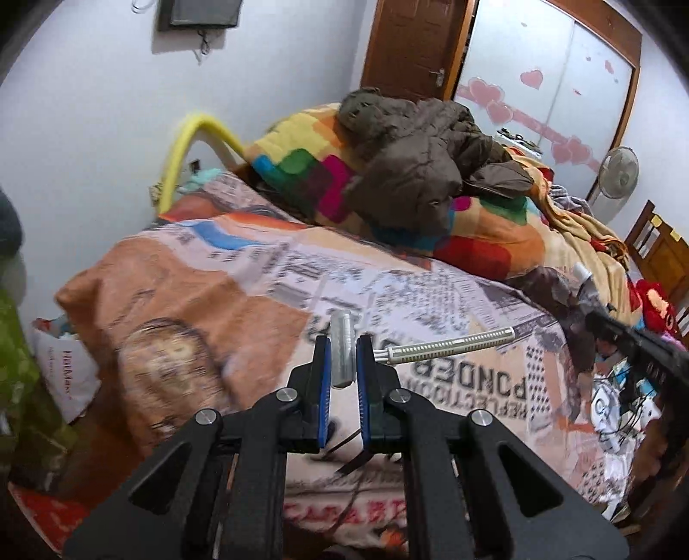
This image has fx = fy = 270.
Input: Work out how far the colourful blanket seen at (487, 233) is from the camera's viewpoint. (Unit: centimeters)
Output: Approx. 49.3 centimeters
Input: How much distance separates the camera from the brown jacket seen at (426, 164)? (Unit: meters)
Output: Approx. 0.397 meters
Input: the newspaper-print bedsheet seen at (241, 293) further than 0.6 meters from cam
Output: No
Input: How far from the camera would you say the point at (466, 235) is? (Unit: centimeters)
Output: Approx. 50.4 centimeters
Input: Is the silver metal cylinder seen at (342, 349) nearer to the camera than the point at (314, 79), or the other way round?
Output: The silver metal cylinder seen at (342, 349)
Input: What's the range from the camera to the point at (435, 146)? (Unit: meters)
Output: Approx. 0.416 meters
